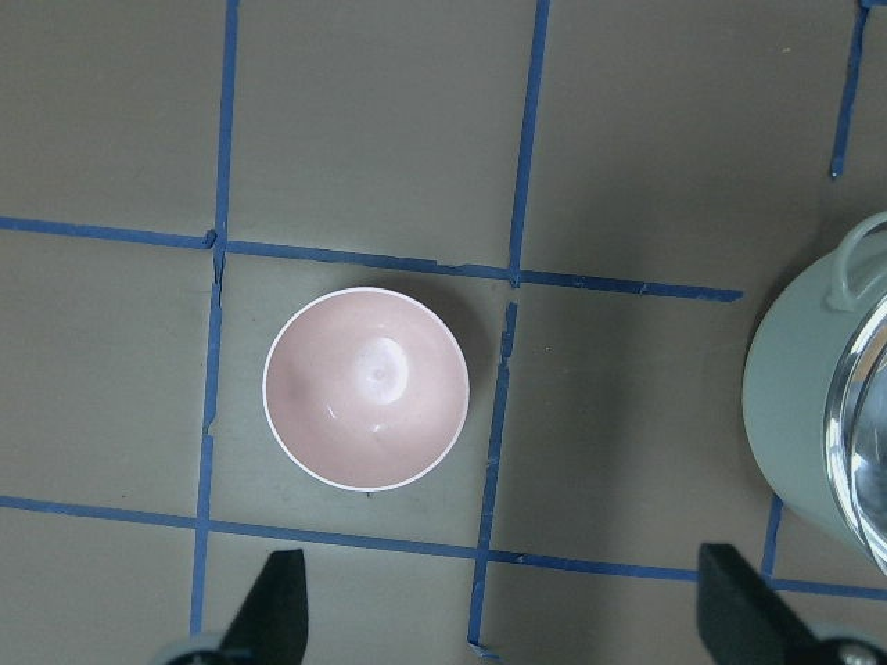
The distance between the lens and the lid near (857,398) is 39.9 cm.
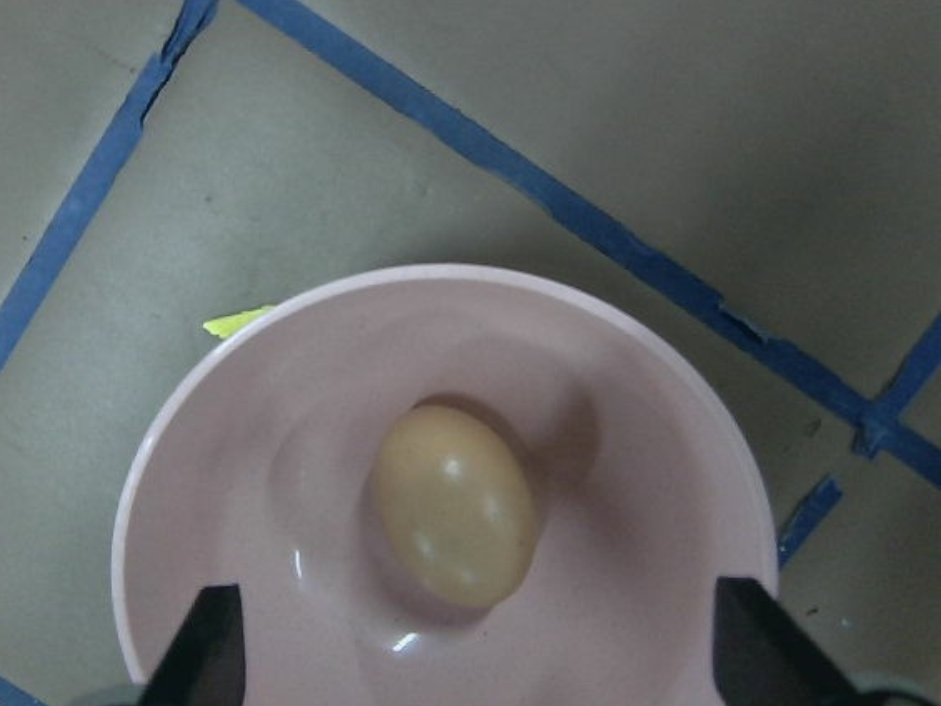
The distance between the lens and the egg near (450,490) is 20.6 cm.
